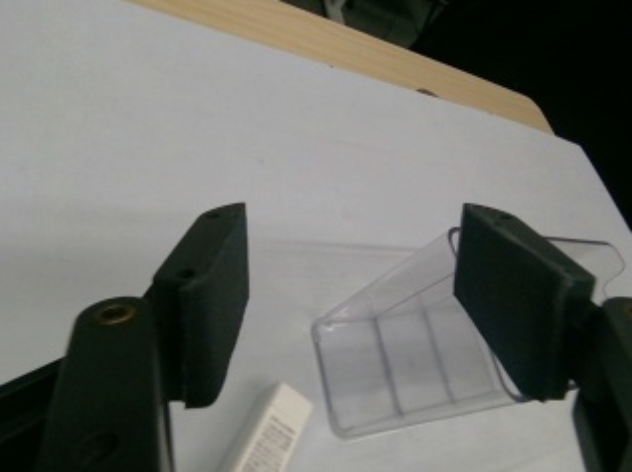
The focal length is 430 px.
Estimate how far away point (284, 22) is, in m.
0.38
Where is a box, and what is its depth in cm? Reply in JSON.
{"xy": [268, 433], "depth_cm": 16.8}
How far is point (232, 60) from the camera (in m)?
0.29
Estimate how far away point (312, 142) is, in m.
0.29
